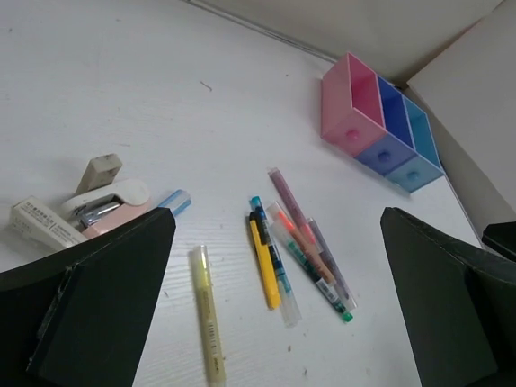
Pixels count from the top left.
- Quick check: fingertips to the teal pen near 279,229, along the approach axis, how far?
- Roughly 12.7 cm.
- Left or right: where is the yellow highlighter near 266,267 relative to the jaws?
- Left.
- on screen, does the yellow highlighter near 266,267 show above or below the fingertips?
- Below.
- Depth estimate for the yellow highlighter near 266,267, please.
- Roughly 35.9 cm.
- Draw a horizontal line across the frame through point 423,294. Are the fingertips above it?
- Yes.
